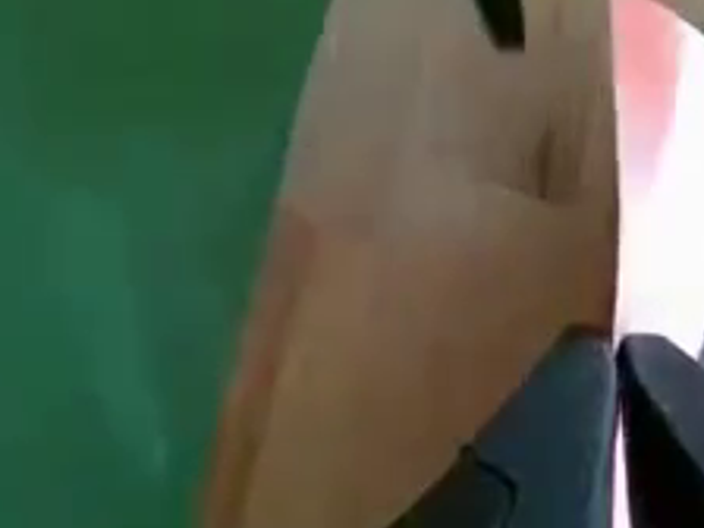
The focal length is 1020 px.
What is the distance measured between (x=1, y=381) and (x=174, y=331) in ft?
0.094

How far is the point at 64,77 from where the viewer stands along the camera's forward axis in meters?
0.191

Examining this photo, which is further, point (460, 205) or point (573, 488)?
point (460, 205)

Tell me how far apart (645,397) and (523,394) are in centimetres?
1.1

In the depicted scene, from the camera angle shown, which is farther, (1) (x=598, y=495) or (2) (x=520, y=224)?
(2) (x=520, y=224)

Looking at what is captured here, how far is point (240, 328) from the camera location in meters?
0.197

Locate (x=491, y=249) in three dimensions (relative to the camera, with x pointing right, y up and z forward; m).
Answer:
(0.030, 0.003, 0.216)

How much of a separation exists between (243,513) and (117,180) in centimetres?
6.4

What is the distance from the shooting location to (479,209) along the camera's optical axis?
0.216 meters

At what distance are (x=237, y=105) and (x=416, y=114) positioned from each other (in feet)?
0.122

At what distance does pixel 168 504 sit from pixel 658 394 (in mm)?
122

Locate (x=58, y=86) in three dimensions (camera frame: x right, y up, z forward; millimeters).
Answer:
(-51, 32, 190)

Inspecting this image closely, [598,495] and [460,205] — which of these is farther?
[460,205]

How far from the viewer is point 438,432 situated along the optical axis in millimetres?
207

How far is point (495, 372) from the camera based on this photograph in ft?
0.697

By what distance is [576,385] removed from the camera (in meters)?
0.087

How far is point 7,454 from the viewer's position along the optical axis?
182mm

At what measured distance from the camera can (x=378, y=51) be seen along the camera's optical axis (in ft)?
0.696

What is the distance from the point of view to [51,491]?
0.601 ft

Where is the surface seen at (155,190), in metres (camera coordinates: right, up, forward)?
(-0.035, 0.014, 0.194)

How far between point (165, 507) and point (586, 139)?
11.7cm
